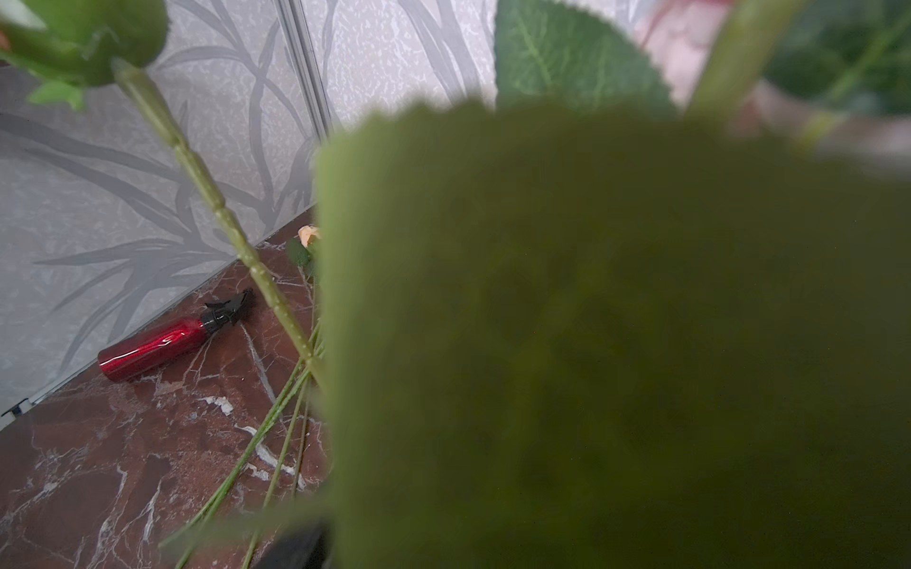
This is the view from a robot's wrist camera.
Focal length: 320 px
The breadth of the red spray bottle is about 48 mm.
